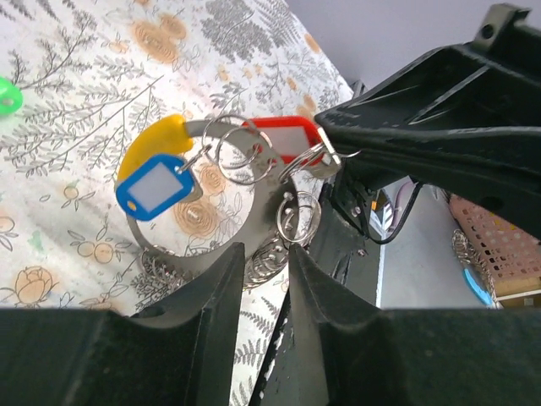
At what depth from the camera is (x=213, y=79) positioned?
0.342 m

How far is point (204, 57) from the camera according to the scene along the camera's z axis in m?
0.347

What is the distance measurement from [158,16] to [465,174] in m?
0.319

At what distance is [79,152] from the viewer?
8.28 inches

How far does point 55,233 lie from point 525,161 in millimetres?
226

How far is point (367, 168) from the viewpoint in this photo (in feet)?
1.463

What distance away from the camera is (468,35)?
581mm

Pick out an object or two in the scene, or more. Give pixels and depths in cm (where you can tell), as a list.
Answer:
- blue tag [156,187]: 15.4 cm
- red tag [283,136]: 13.8 cm
- keyring [251,216]
- yellow tag [153,139]: 15.4 cm

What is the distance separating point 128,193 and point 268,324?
0.527ft

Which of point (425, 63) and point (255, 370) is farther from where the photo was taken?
point (255, 370)

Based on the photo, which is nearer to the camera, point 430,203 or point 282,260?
point 282,260

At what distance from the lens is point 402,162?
131 millimetres

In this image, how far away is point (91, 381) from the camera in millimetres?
30

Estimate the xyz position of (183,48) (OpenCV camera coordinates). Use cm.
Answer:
(-8.9, -15.8, 32.6)

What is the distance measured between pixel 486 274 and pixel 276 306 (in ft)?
2.263

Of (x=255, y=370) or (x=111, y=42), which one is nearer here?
(x=255, y=370)

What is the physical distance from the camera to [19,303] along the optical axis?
0.160 m

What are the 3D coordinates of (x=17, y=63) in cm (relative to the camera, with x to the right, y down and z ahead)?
(-16.1, -9.1, 20.5)
